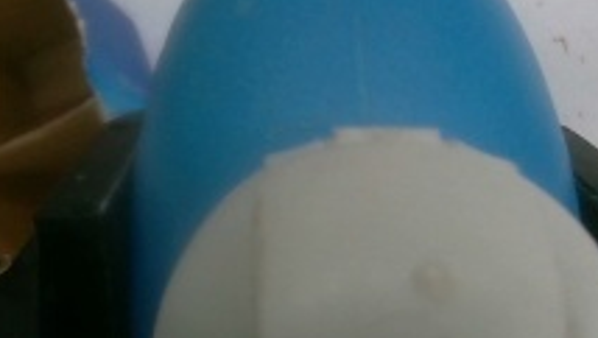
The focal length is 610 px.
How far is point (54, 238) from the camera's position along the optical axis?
0.241ft

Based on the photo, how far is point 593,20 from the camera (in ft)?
1.484

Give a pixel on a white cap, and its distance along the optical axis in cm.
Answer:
[392,311], 5.4 cm

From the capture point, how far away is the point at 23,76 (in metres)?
0.449

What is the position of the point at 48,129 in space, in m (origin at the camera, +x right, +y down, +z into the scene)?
(-0.125, -0.019, 0.295)

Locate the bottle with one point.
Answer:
(350,107)

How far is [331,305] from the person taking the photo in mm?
54

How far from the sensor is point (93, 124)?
0.305m

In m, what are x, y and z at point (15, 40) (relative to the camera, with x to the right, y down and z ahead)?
(-0.201, -0.091, 0.413)

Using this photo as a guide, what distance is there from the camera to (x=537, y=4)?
17.87 inches

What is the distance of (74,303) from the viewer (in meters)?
0.076

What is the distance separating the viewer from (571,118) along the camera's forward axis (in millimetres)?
452
